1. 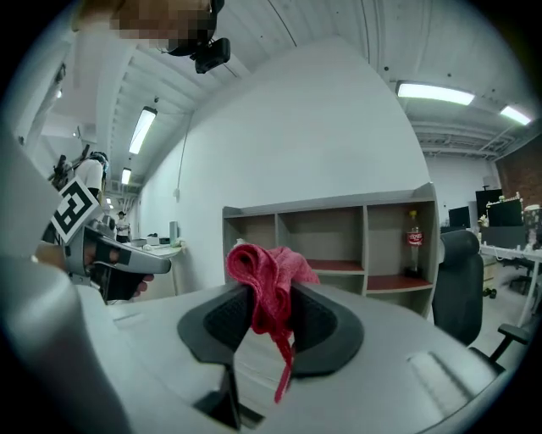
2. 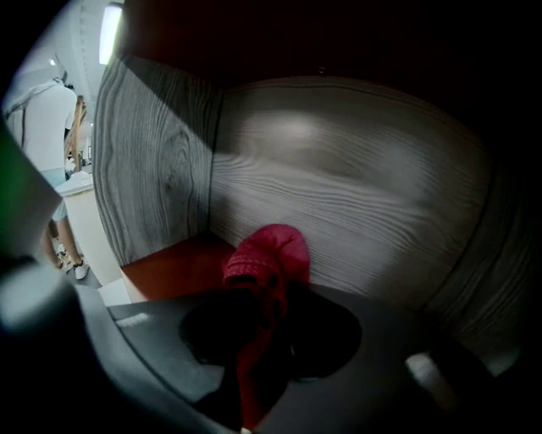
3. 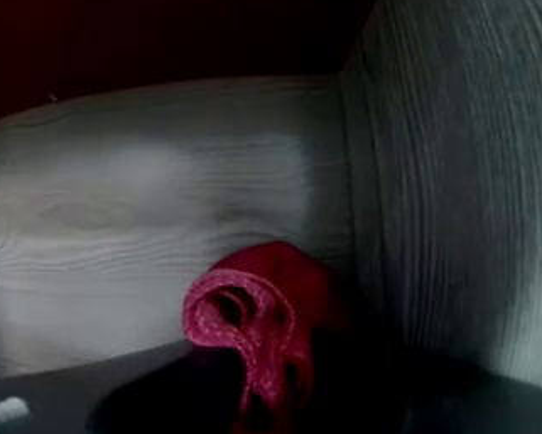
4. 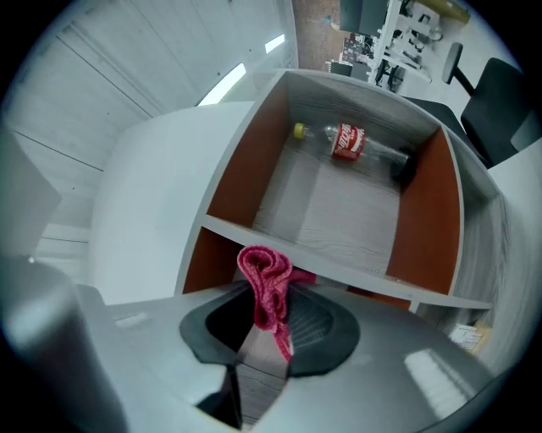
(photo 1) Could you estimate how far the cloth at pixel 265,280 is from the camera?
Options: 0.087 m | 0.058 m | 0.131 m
0.087 m

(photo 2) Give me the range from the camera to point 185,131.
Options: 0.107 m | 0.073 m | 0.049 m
0.107 m

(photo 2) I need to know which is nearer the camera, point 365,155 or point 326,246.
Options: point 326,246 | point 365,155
point 365,155

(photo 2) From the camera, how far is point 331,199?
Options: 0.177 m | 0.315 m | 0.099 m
0.099 m

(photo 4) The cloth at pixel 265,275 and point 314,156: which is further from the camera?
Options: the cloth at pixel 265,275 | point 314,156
point 314,156

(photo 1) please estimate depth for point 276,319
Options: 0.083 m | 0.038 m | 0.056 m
0.083 m

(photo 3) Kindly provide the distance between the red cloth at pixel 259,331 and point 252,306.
0.010 m

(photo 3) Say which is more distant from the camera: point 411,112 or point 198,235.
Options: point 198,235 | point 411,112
point 198,235

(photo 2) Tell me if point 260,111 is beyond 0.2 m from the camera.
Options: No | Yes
No

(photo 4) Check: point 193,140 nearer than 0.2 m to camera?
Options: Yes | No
No

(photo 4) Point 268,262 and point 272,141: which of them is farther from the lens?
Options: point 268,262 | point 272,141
point 272,141

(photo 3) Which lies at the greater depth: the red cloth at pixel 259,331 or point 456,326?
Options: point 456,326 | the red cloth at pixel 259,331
the red cloth at pixel 259,331

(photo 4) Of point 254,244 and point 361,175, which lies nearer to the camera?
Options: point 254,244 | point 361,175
point 254,244

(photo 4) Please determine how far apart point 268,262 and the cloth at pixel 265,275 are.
0.012 m

